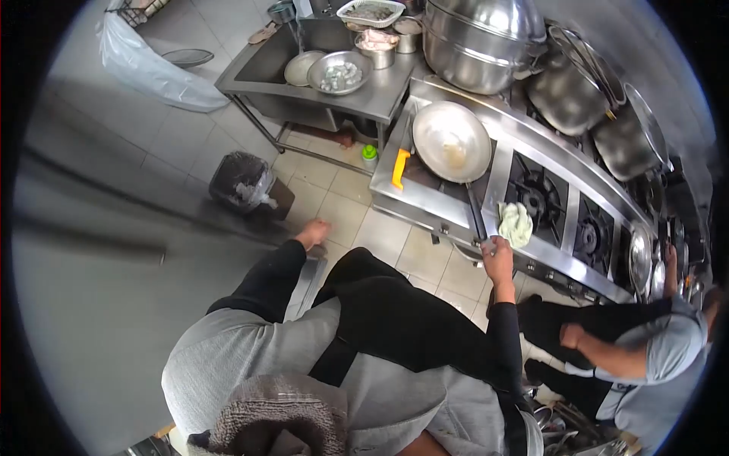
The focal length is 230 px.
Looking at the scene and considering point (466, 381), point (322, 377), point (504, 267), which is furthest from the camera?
point (504, 267)

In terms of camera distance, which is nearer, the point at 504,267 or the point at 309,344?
the point at 309,344

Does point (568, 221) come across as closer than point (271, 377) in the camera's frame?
No

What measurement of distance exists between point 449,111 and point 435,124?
0.246 feet

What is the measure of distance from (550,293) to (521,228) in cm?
109.2

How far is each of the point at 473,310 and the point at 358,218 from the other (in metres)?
0.960

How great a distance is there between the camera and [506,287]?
18.47 inches

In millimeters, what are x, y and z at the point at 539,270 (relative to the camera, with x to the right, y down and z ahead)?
(719, 164, 807)

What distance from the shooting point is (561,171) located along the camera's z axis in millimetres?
715

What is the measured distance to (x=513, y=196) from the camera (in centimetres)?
72.5

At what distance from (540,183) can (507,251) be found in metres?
0.483

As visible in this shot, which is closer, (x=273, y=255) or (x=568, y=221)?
(x=273, y=255)

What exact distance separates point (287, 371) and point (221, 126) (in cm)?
125.1

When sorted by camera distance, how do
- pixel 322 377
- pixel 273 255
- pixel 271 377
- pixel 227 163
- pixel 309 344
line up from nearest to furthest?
pixel 271 377 < pixel 322 377 < pixel 309 344 < pixel 273 255 < pixel 227 163

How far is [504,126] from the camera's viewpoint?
2.485 feet

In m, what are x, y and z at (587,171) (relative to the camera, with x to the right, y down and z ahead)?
(1.013, -0.288, 0.714)

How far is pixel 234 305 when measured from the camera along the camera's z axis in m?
0.221

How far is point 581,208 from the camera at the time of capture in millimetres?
690

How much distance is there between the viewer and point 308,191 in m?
1.576

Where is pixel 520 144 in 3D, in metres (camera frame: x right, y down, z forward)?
(0.588, -0.348, 0.743)

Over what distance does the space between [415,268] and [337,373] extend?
1.327 m

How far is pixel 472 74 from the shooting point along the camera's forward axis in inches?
24.56

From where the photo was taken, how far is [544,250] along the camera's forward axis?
0.698m
